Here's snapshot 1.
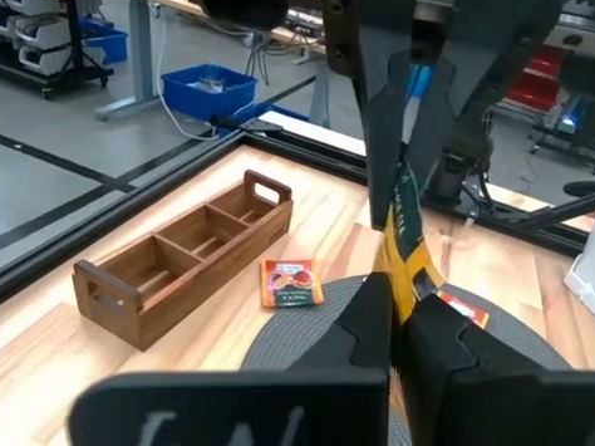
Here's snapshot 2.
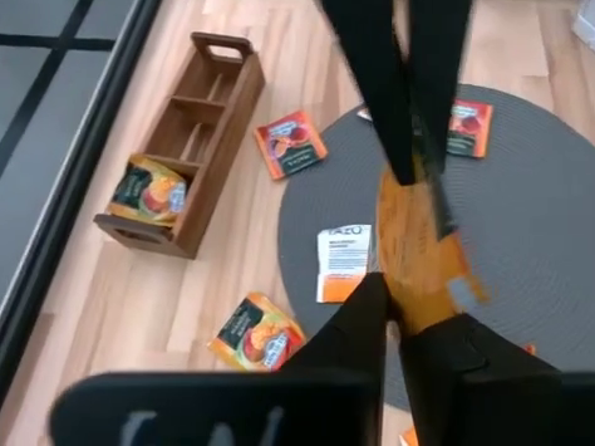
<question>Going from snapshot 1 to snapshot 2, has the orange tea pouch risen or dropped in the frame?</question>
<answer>risen</answer>
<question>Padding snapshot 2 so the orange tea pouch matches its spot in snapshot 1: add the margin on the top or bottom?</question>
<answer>top</answer>
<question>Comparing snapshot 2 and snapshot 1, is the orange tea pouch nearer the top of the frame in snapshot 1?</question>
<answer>no</answer>
